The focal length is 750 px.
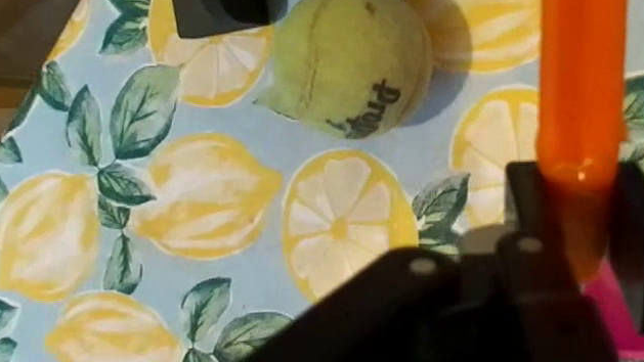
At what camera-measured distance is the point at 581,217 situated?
15.0cm

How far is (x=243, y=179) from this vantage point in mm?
392

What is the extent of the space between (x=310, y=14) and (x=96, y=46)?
172 mm

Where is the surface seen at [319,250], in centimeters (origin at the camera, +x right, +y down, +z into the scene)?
(0.0, 3.4, 37.7)

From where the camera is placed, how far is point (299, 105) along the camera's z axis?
12.10 inches

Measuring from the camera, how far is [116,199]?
42.9 cm

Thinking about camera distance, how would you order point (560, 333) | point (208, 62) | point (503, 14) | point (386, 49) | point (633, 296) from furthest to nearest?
point (208, 62), point (503, 14), point (386, 49), point (633, 296), point (560, 333)

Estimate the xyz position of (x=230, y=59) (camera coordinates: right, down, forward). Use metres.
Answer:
(-0.045, -0.061, 0.386)

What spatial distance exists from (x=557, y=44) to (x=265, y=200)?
25.8 cm

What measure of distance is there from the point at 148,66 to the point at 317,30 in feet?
0.48

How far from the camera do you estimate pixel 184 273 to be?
1.361ft

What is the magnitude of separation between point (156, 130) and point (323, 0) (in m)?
0.15

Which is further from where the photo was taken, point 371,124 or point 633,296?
point 371,124

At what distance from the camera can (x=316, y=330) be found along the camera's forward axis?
108mm

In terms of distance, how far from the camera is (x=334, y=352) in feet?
0.34

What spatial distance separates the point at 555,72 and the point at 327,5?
16.1 centimetres

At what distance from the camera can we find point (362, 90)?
0.952ft

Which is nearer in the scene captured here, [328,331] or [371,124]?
[328,331]

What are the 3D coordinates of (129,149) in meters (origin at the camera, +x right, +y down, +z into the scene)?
(-0.100, -0.018, 0.421)

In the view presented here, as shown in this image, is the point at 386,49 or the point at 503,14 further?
the point at 503,14

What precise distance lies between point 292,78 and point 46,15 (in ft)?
4.09

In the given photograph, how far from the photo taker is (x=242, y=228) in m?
0.40

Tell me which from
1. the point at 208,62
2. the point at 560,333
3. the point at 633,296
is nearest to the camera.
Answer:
the point at 560,333
